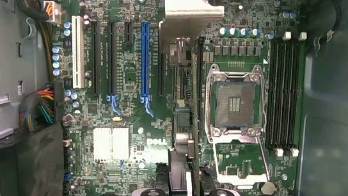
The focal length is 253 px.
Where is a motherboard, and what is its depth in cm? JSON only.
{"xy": [127, 131], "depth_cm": 32.2}
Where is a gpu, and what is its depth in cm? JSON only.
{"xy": [181, 192], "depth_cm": 12.2}
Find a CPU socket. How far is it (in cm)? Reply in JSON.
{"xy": [235, 102], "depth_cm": 32.6}
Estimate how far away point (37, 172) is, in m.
0.241
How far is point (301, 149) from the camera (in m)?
0.331
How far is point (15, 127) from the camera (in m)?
0.245
